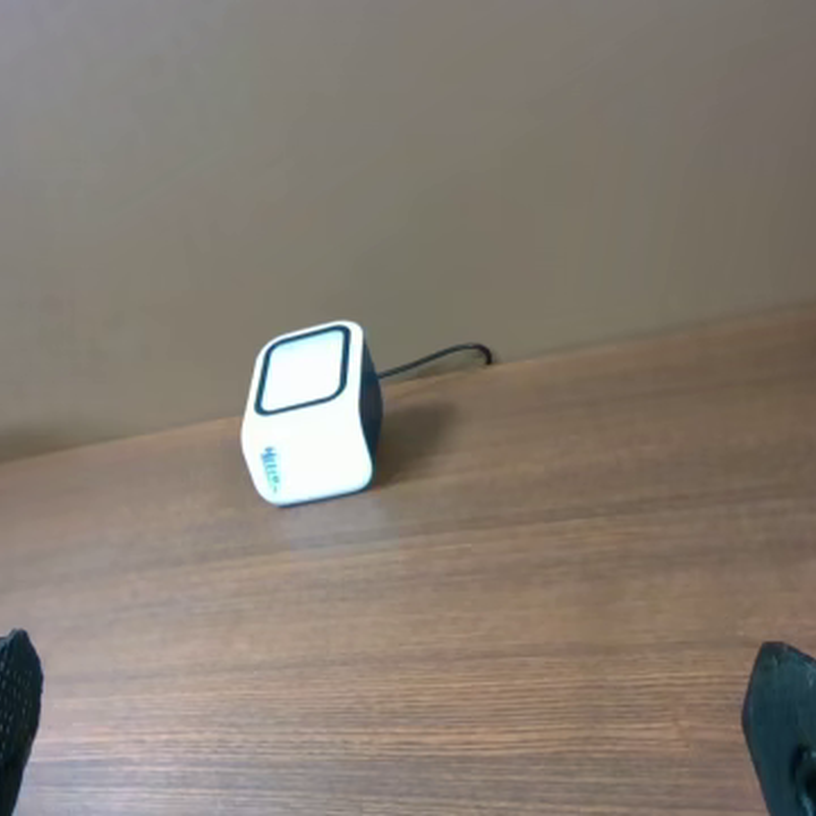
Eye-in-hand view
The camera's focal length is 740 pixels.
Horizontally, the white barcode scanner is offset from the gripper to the left.
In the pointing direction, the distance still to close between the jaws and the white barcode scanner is 0.393 metres.
